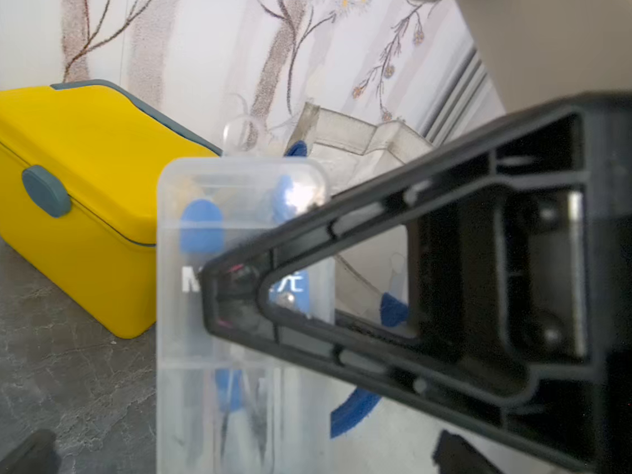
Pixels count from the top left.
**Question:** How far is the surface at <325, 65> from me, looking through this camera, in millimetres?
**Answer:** 574 millimetres

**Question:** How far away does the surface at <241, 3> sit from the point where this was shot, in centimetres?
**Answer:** 45.3 centimetres

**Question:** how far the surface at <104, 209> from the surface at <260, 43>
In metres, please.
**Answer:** 0.331 metres

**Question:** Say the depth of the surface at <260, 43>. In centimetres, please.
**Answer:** 49.4 centimetres

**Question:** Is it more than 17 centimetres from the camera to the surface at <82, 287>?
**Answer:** yes

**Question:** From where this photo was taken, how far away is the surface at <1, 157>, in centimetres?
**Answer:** 28.9 centimetres

